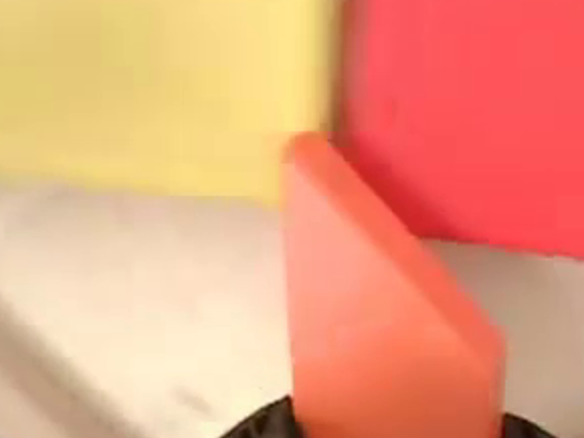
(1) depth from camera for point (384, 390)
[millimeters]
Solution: approximately 101 millimeters
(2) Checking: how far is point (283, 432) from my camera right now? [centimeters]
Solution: approximately 10.4 centimeters
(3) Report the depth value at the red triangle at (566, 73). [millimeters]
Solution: approximately 106 millimeters
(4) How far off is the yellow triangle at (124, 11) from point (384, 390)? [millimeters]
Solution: approximately 53 millimeters
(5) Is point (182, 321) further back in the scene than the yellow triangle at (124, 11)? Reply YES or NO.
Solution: YES
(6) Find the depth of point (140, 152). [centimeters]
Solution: approximately 11.7 centimeters
